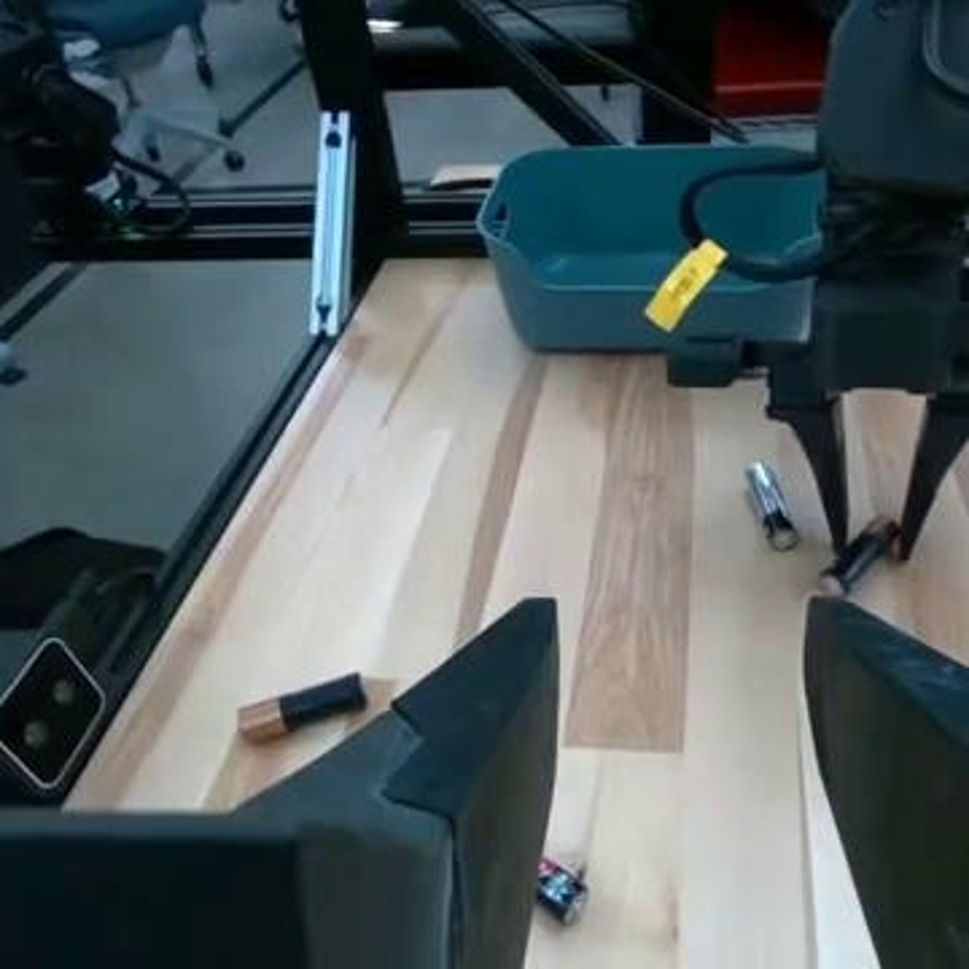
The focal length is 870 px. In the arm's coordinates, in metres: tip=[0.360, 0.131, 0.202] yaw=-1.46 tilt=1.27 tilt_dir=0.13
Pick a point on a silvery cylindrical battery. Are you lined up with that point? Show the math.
Silvery cylindrical battery: at (763, 485)
Where the gripper would land, going straight down: below the image
Gap right in the image ≈ 0.057 m
Gap up in the image ≈ 0.261 m
Image right, in the arm's axes = (cos(yaw), sin(yaw)) = (cos(-1.46), sin(-1.46)) = (0.111, -0.994)
Image up, in the arm's axes = (-sin(yaw), cos(yaw)) = (0.994, 0.111)
Move = gap right · image right + gap up · image up = 0.057 · (0.111, -0.994) + 0.261 · (0.994, 0.111) = (0.266, -0.028) m
Goal = tip + move = (0.360, 0.131) + (0.266, -0.028) = (0.626, 0.103) m
Length of the move = √(0.266² + (-0.028)²) = 0.267 m
Lined up (within 0.02 m)? 0.267 ≥ 0.02, so no
